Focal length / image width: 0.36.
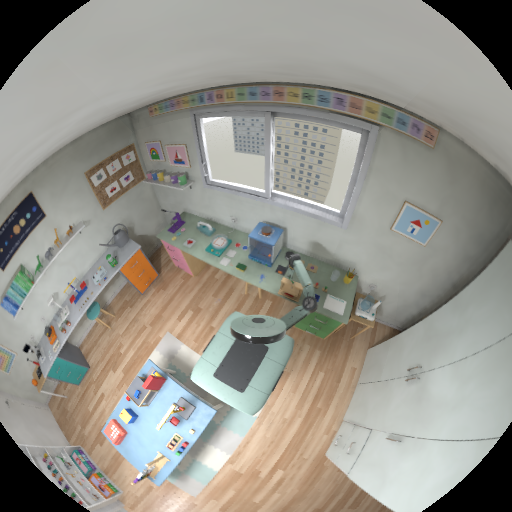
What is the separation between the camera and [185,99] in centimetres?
114.1

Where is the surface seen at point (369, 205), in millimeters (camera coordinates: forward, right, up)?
(1165, 855, 380)

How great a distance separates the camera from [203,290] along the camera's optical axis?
248.2 cm

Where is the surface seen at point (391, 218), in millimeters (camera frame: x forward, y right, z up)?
(1122, 1039, 288)

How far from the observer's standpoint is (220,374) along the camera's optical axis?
0.722m

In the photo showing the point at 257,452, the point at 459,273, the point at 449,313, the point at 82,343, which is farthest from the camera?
the point at 82,343

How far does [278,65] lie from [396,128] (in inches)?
35.81

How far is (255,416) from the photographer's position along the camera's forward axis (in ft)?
4.739

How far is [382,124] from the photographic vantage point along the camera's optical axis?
0.712 metres

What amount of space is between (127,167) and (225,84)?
1812 millimetres

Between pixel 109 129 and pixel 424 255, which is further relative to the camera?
pixel 109 129

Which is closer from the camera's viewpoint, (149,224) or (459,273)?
(459,273)

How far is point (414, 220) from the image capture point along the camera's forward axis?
3.268 ft

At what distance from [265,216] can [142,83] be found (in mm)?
1607

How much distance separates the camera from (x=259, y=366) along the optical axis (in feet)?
2.460

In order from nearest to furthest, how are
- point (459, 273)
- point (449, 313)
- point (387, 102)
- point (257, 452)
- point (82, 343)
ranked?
point (387, 102) → point (449, 313) → point (459, 273) → point (257, 452) → point (82, 343)

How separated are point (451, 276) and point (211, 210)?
276.1 centimetres

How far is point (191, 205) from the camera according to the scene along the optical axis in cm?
228.8

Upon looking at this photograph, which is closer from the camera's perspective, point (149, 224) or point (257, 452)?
point (257, 452)

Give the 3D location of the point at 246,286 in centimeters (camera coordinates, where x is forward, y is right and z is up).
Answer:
(227.6, -11.9, -38.2)

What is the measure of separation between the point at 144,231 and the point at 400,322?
160.15 inches

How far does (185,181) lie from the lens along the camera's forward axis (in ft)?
6.037

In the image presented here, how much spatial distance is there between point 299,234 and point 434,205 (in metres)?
1.261
